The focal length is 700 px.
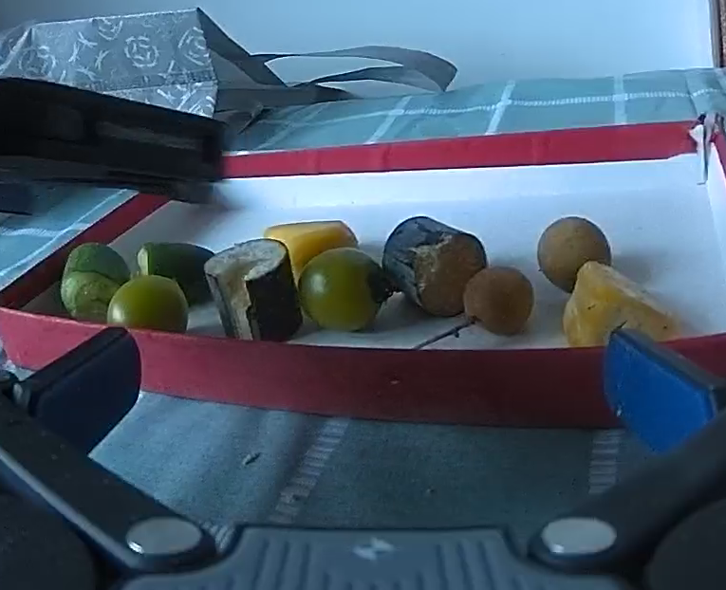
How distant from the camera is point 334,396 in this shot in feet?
0.774

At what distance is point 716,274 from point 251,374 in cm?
18.6

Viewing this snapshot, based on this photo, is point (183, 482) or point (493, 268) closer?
point (183, 482)

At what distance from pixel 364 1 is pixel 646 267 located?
574 mm

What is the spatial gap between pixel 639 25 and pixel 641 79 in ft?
0.607

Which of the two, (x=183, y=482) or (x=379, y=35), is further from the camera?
(x=379, y=35)

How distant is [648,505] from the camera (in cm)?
6.6

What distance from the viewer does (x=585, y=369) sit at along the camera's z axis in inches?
7.75

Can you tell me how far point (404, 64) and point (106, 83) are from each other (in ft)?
0.840

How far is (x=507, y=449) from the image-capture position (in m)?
0.216

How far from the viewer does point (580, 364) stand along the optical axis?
19.6 cm

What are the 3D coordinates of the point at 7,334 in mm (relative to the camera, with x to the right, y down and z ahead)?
(-162, 24, 297)

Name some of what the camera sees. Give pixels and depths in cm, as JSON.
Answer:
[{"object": "round green fruits", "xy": [340, 287], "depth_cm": 27.4}]

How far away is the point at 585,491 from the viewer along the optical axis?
0.634 feet

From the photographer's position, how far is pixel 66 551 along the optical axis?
0.188 ft

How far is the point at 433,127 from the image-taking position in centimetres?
51.7

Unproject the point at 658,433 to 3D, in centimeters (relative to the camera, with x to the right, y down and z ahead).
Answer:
(4.7, 2.4, 10.6)

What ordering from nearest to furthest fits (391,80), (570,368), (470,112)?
(570,368) < (470,112) < (391,80)
